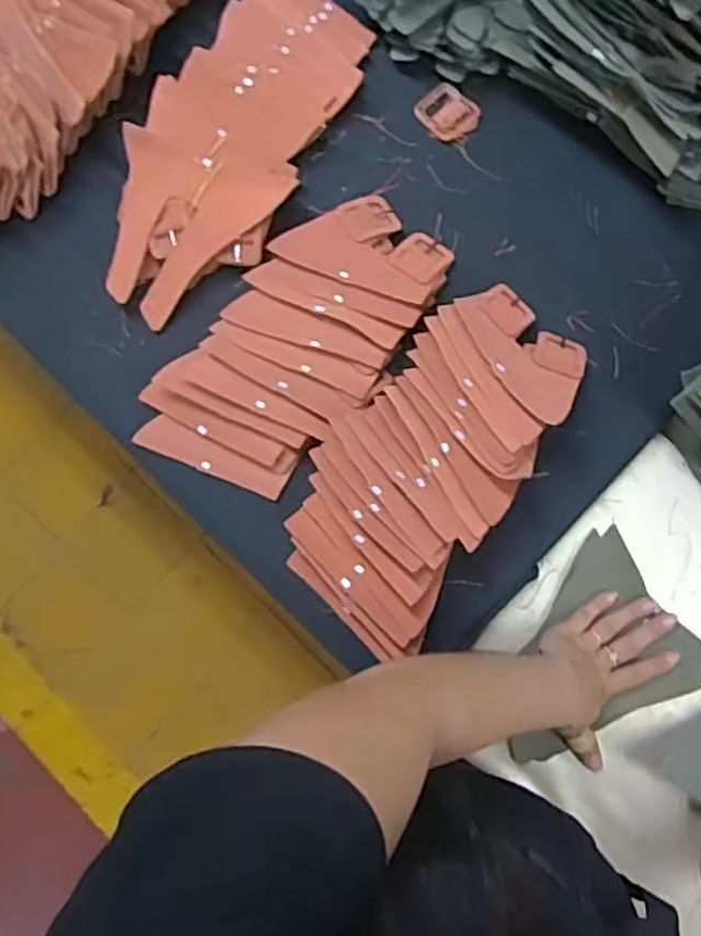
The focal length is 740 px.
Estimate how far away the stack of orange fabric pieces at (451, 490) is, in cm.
63.4
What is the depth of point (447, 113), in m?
0.71
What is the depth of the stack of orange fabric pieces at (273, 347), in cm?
66.9
